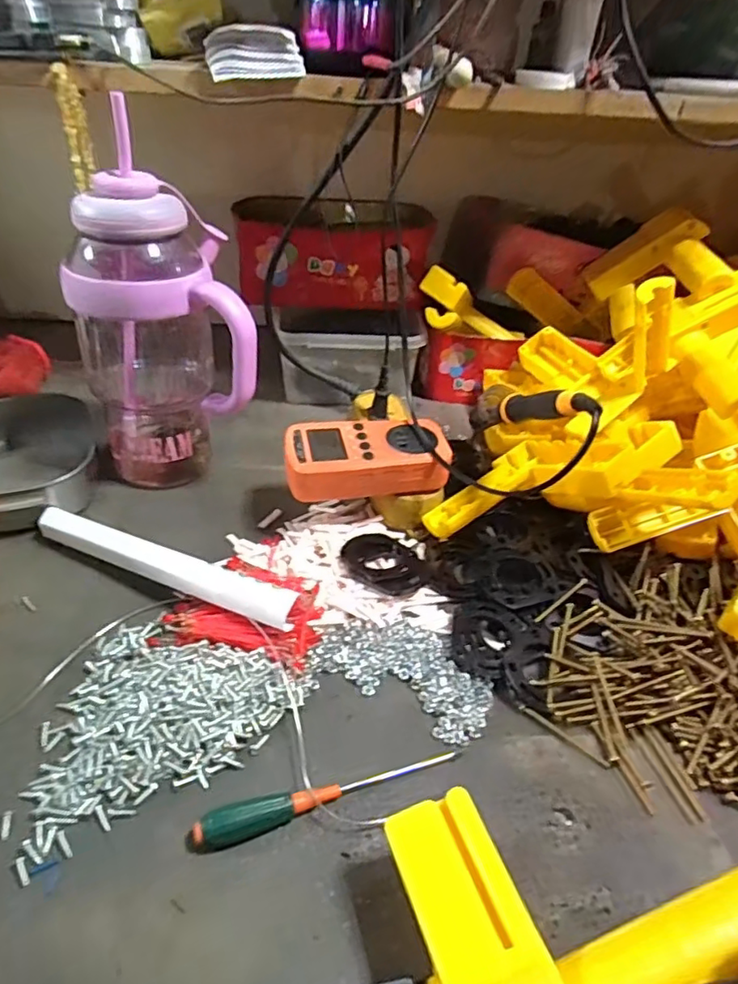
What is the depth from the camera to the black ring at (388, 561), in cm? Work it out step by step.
Edge pixels: (343, 544), (426, 583)
Actual size across the view: about 6.8 cm
Size in pixels = sqrt((426 - 343)^2 + (583 - 544)^2) = 92 px
Focal length: about 590 px
Depth = focal length * actual size / size in pixels = 590 * 6.8 / 92 = 43.6 cm
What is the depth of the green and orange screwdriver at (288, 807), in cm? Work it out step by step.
Edge pixels: (187, 841), (457, 752)
Actual size across the view: about 15.3 cm
Size in pixels = sqrt((457 - 187)^2 + (841 - 752)^2) = 284 px
Depth = focal length * actual size / size in pixels = 590 * 15.3 / 284 = 31.8 cm
